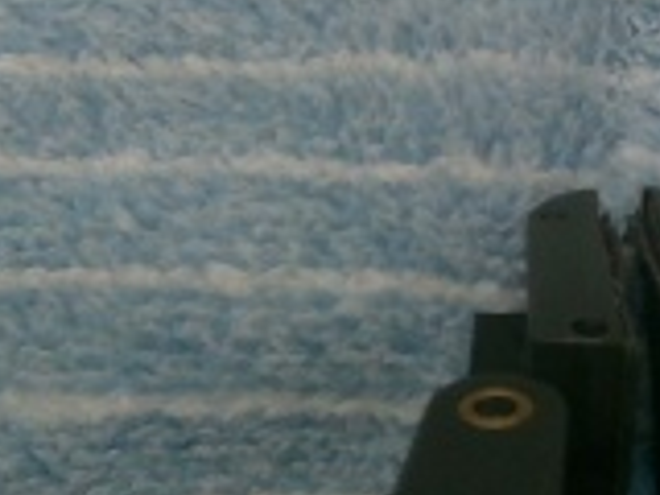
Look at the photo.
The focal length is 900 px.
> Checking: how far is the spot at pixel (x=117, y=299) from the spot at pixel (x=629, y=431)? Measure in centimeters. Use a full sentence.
The direct distance between the spot at pixel (x=117, y=299) and the spot at pixel (x=629, y=431) works out to 6 centimeters.
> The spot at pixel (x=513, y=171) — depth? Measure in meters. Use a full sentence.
The spot at pixel (x=513, y=171) is at a depth of 0.10 meters.
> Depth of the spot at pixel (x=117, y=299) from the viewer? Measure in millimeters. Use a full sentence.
Seen from the camera, the spot at pixel (x=117, y=299) lies at a depth of 113 millimeters.
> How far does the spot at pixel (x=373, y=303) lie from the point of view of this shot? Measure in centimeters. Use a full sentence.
The distance from the camera to the spot at pixel (x=373, y=303) is 10 centimeters.
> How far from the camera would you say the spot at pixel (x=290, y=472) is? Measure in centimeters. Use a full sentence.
The camera is separated from the spot at pixel (x=290, y=472) by 10 centimeters.
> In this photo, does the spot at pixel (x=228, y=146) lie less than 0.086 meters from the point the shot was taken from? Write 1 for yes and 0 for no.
0
